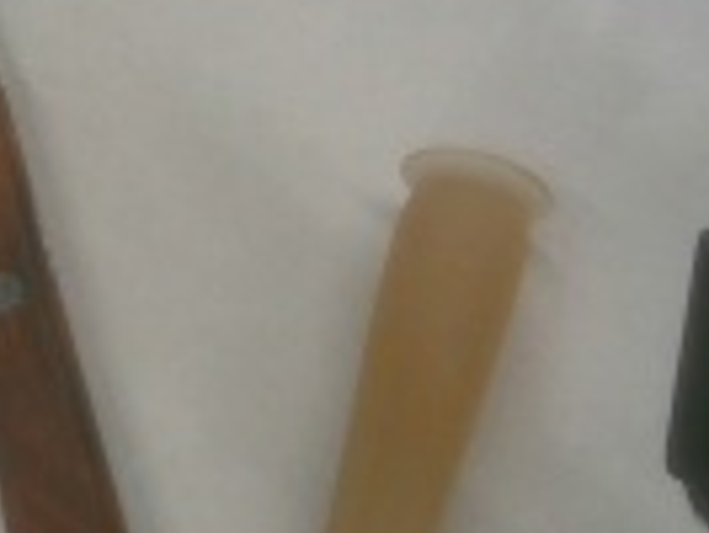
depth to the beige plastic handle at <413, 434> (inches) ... 6.1
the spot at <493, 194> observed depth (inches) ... 6.7
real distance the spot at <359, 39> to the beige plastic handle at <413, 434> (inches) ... 2.6
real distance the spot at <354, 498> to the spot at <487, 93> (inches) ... 2.6
